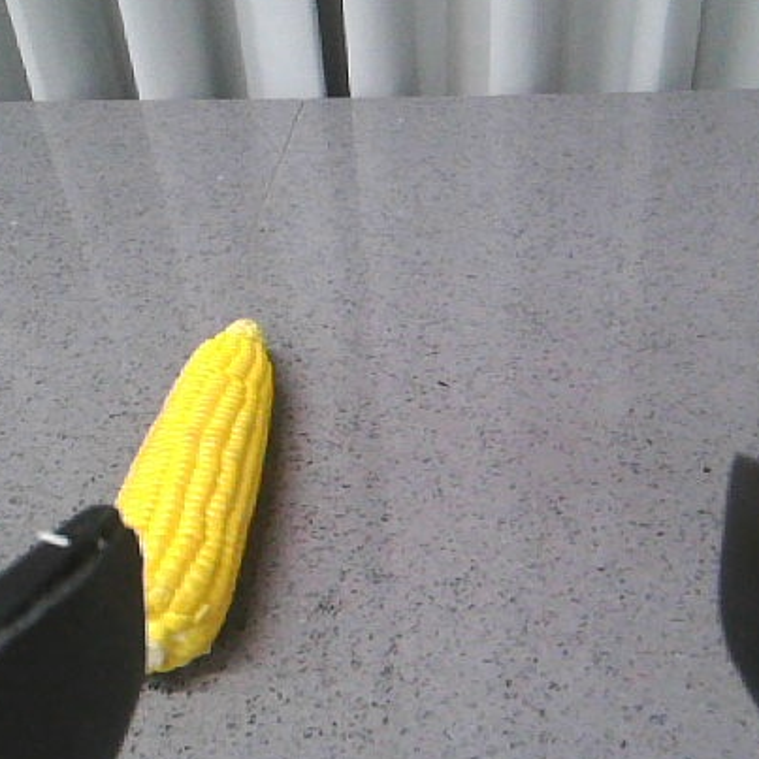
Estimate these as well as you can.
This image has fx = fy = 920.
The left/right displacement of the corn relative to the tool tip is 3 inches left.
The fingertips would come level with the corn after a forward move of 7 inches.
